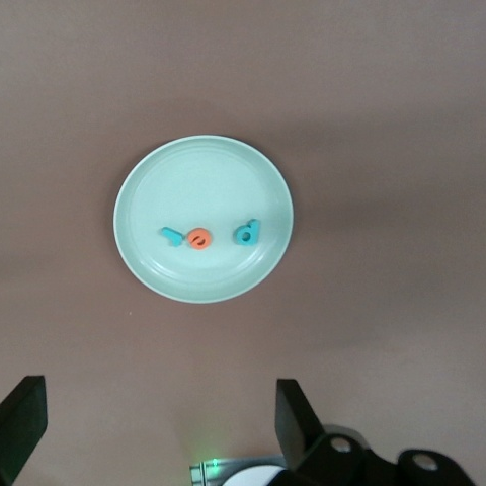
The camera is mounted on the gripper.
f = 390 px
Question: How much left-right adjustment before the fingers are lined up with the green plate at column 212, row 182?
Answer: right by 0.037 meters

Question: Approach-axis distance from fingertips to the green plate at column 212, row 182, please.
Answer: 0.287 meters

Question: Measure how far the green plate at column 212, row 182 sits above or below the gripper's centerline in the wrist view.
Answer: up by 0.096 meters

